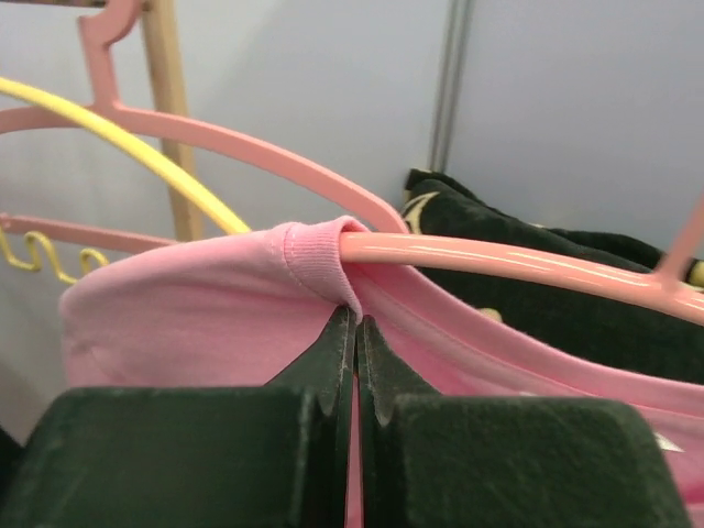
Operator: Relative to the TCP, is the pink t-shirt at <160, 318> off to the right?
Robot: no
